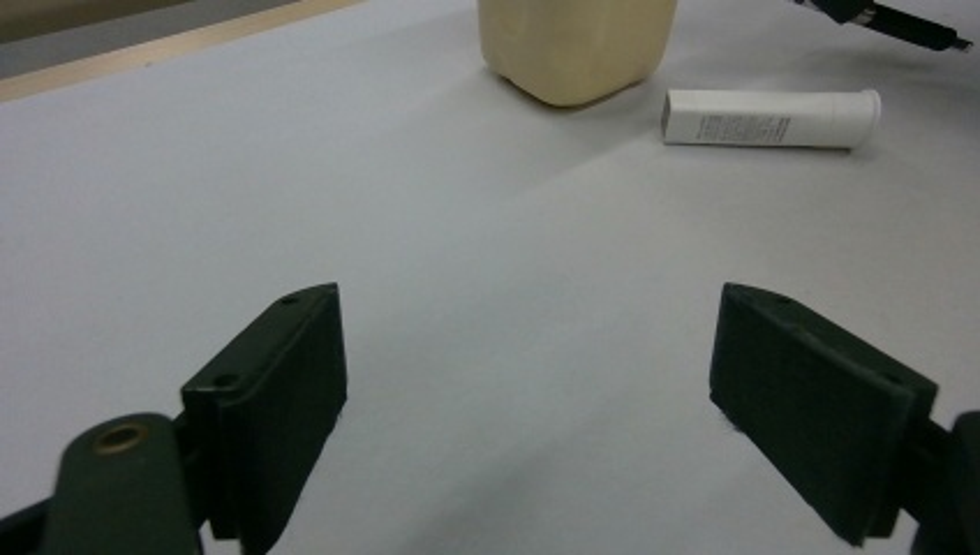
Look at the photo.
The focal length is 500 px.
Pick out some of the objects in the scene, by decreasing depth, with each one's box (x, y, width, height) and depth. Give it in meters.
- black plastic object: [864, 5, 104, 46], 0.258 m
- beige plastic container: [478, 0, 199, 106], 0.237 m
- white cylindrical tube: [663, 90, 218, 58], 0.233 m
- black plastic object: [710, 284, 228, 262], 0.082 m
- black plastic object: [183, 287, 164, 268], 0.079 m
- black plastic object: [42, 414, 157, 141], 0.064 m

